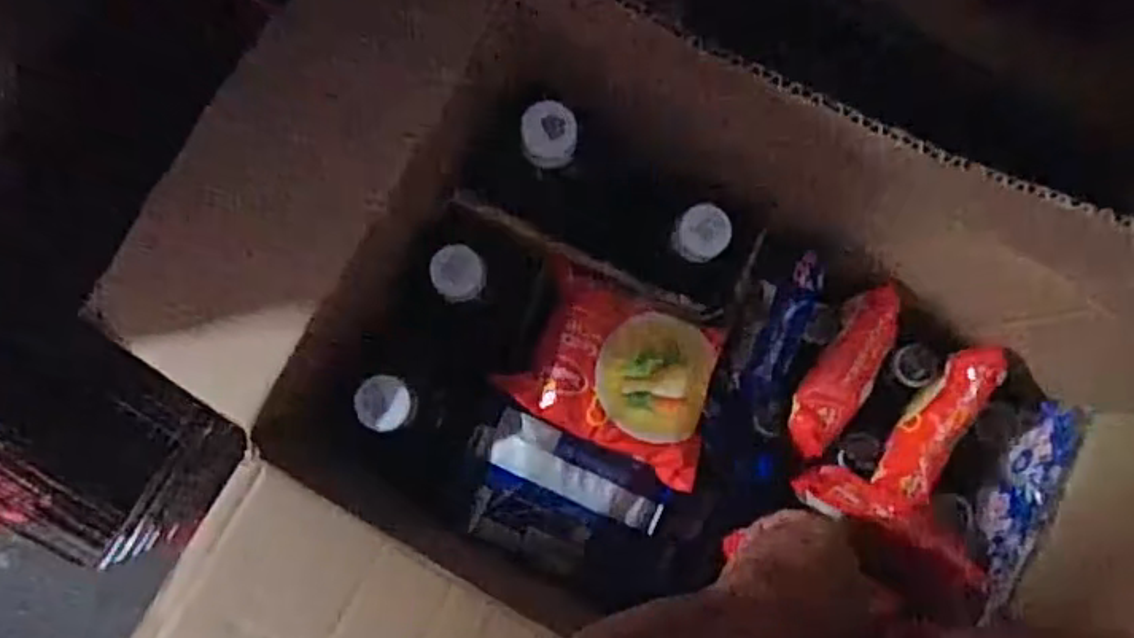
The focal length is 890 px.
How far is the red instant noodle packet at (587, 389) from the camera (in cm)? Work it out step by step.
Edge pixels: (493, 376), (696, 476)
Real size ≈ 13.5 cm
Size in the image = √((696 − 493)² + (476 − 376)²) = 226 px
Distance = focal length × real size ÷ size in the image = 890 × 13.5 ÷ 226 = 53.2 cm
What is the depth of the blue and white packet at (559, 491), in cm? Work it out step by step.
Edge pixels: (470, 441), (654, 532)
Real size ≈ 12.2 cm
Size in the image = √((654 − 470)² + (532 − 441)²) = 205 px
Distance = focal length × real size ÷ size in the image = 890 × 12.2 ÷ 205 = 53.0 cm
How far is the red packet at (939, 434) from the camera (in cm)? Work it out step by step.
Edge pixels: (987, 346), (891, 493)
Real size ≈ 11.0 cm
Size in the image = √((987 − 891)² + (493 − 346)²) = 176 px
Distance = focal length × real size ÷ size in the image = 890 × 11.0 ÷ 176 = 55.6 cm
